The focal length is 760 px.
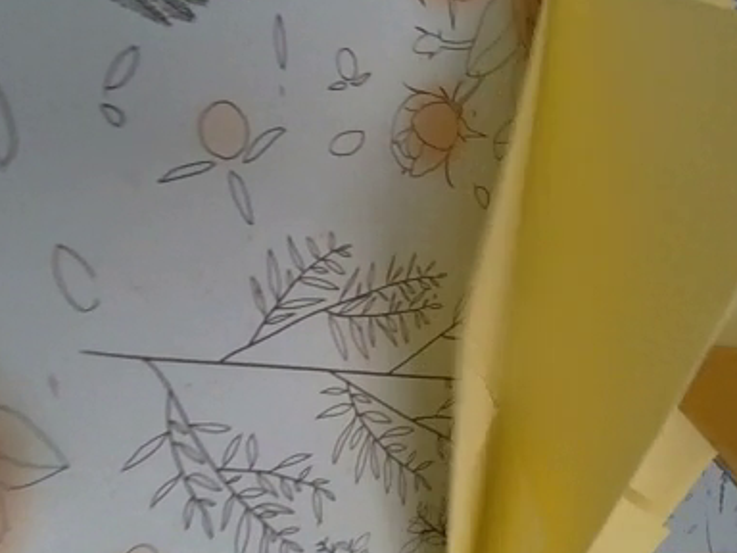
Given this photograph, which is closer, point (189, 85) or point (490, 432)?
point (189, 85)

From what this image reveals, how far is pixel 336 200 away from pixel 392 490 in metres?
0.065

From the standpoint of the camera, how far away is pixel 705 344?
0.129m

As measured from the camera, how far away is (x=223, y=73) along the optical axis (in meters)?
0.124

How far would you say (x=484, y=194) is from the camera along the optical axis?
0.556 feet

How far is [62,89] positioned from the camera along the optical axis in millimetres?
108

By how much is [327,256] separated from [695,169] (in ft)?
0.221

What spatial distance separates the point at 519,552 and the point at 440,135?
0.090 meters

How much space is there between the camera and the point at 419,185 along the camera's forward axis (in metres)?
0.156

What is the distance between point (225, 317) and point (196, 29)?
0.153 ft

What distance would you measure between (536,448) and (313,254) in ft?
0.204

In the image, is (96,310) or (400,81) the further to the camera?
(400,81)

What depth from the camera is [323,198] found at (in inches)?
5.53

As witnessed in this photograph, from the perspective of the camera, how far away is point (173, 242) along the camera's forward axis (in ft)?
0.400

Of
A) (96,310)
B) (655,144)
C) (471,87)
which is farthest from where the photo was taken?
(471,87)

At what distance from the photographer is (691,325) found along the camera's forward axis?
5.18 inches

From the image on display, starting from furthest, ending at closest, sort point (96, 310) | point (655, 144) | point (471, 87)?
1. point (471, 87)
2. point (655, 144)
3. point (96, 310)

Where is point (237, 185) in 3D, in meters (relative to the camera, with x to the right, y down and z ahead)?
(-0.022, -0.015, 0.128)

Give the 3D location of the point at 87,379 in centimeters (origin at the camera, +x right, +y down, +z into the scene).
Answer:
(-4.3, 1.6, 11.5)

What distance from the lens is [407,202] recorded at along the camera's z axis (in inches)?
6.08

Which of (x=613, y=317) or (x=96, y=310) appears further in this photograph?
(x=613, y=317)

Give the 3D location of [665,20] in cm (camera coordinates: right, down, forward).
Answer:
(5.4, -4.6, 13.9)

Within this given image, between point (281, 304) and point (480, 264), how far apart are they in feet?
0.153
